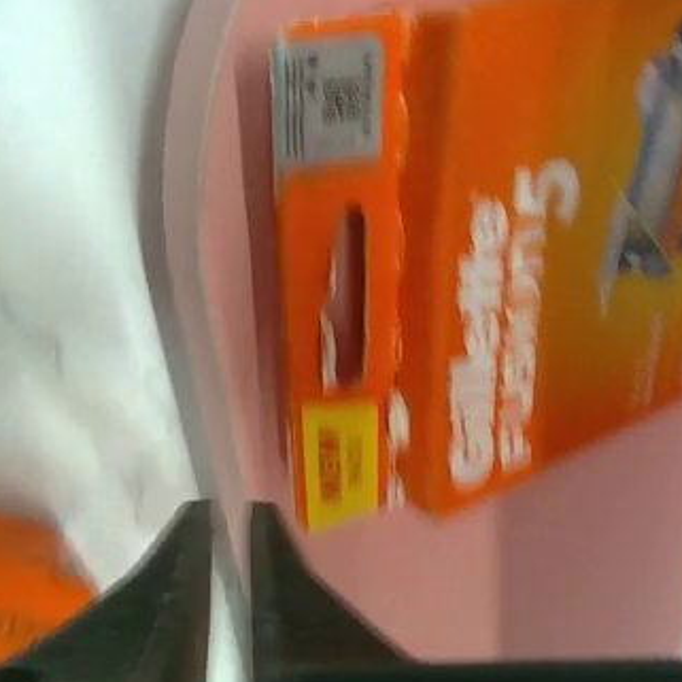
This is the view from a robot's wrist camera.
<question>Would at least one of these be false in the camera view: 'the orange pack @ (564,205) is right of the gripper', 'the gripper is left of the orange pack'?
a. yes
b. no</question>
<answer>b</answer>
<question>Is the orange pack inside a full-height crop that spans from the image's right edge to the gripper?
a. no
b. yes</question>
<answer>b</answer>
<question>Where should a robot be, left or right of the pink board @ (578,566), to pull it away from the side edge of the picture it's nearest?
a. left
b. right</question>
<answer>a</answer>
<question>Would cropping away the left half of the photo leave the part of the pink board @ (578,566) in it?
a. no
b. yes</question>
<answer>b</answer>
